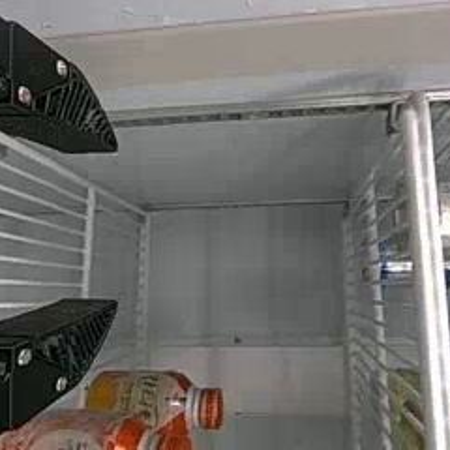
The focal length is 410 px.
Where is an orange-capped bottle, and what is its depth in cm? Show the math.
Pixel: (152, 396)
Edges: (87, 403), (222, 403)
Apparent span = 222 - 87 = 135 px
Real span ≈ 12.9 cm
Depth = focal length · real span / apparent span = 410 · 12.9 / 135 = 39.2 cm
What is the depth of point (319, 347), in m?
0.528
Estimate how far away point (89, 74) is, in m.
0.230
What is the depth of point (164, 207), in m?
0.560
